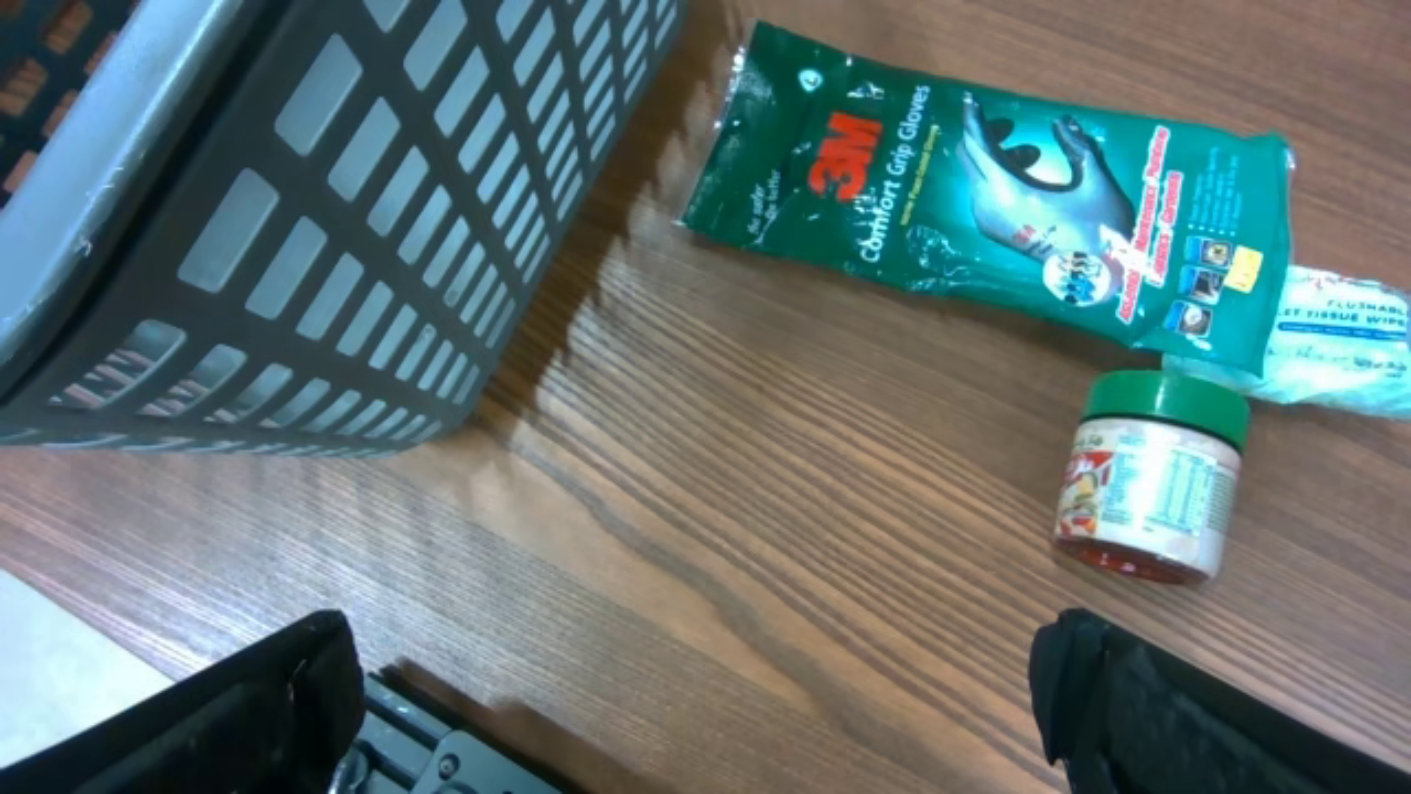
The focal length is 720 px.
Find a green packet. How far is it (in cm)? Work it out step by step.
Pixel: (1085, 217)
Opposite edges: (720, 134), (1288, 259)
Size in pixels = sqrt((1288 - 720)^2 + (259 - 134)^2) = 582 px
Real size ≈ 29.4 cm
Distance = focal length * real size / size in pixels = 720 * 29.4 / 582 = 36.4 cm
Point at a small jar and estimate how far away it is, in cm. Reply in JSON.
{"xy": [1162, 431], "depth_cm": 31.7}
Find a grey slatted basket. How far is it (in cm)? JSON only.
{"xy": [287, 323], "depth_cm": 18.8}
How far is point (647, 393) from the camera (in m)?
0.386
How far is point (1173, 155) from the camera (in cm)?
37.2
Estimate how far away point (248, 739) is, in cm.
7.4
